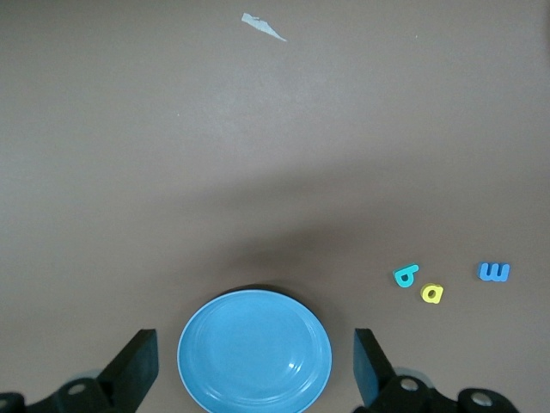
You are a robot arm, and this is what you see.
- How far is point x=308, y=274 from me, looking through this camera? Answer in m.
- It's roughly 0.427 metres from the lens.
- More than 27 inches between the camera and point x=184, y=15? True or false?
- False
